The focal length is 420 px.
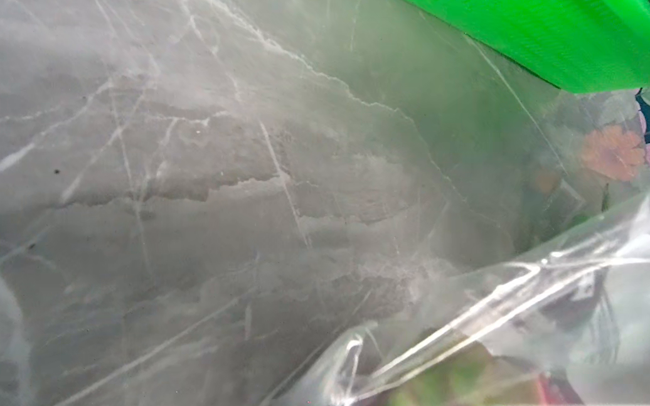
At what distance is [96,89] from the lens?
128mm

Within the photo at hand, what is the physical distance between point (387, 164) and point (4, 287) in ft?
0.52

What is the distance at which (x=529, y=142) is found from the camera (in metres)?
0.33

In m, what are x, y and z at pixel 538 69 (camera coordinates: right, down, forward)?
(0.170, -0.100, 0.333)

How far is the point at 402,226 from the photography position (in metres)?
0.21

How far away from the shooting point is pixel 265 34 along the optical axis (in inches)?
6.79

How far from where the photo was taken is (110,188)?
12.7 cm

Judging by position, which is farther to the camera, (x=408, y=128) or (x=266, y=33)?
(x=408, y=128)

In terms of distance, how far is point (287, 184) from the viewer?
170 millimetres

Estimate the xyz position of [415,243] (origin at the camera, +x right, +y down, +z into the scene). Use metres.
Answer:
(0.046, 0.019, 0.218)

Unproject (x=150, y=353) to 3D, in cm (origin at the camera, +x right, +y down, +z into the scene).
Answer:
(-5.3, 4.3, 12.9)

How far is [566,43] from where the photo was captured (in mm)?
273

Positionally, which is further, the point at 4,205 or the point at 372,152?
the point at 372,152

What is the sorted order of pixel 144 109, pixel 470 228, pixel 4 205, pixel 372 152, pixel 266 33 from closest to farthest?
pixel 4 205 < pixel 144 109 < pixel 266 33 < pixel 372 152 < pixel 470 228

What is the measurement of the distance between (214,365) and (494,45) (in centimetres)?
26.7

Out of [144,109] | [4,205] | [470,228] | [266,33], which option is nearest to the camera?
[4,205]

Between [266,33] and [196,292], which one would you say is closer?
[196,292]

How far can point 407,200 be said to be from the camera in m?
0.22

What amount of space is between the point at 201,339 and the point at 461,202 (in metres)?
0.17

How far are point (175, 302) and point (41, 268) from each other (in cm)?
3.9

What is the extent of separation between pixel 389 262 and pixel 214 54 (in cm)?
11.6

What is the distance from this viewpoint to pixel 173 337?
0.13 metres

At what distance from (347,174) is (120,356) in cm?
11.1
